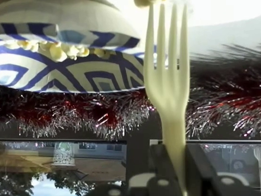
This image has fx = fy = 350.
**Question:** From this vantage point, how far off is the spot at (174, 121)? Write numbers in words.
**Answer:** Seventeen centimetres

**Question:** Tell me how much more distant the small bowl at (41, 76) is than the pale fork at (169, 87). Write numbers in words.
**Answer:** Eleven centimetres

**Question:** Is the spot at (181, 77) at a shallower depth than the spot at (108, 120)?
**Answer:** Yes

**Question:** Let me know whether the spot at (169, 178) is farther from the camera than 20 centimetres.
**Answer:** No

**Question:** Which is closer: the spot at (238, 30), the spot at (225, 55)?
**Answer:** The spot at (238, 30)

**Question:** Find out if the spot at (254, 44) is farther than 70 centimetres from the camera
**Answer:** No

